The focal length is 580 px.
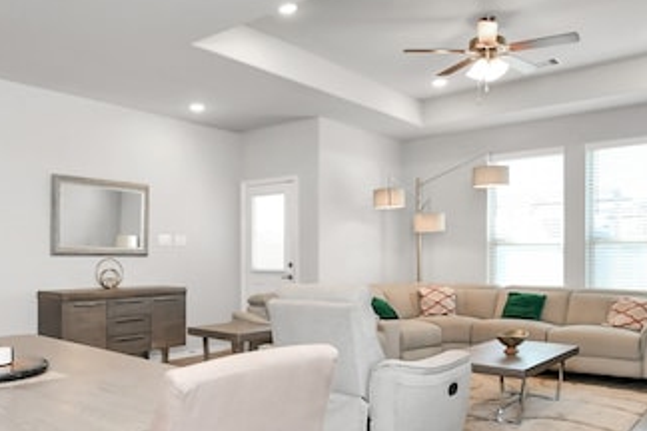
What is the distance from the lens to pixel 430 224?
670 cm

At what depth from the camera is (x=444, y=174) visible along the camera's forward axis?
731 cm

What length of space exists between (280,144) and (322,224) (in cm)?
110

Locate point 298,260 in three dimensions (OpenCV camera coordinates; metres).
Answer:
(-0.29, 0.50, 6.29)

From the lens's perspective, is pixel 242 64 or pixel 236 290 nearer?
pixel 242 64

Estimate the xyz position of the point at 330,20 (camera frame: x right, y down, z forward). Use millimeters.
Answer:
(40, -1478, 4544)

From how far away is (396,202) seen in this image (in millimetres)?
6493

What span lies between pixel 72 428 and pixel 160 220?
4.96 meters

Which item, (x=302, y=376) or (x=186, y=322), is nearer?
(x=302, y=376)

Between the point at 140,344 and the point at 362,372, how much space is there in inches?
124

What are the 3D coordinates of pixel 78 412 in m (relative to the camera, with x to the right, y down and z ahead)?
(-0.64, 0.51, 1.45)

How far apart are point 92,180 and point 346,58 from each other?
2664 millimetres

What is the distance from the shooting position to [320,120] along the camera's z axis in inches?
249

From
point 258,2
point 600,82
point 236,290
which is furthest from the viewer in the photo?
point 236,290

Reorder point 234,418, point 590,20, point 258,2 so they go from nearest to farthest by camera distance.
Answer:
point 234,418 → point 258,2 → point 590,20

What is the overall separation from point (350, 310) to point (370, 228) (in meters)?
4.29

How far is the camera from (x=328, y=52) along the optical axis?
5278mm

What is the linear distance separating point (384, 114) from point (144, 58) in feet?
9.08

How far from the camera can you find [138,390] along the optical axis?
168 centimetres

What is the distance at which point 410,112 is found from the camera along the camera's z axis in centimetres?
672

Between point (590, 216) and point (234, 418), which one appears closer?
point (234, 418)

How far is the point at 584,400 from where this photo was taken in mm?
4519

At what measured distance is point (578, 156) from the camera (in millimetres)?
6376
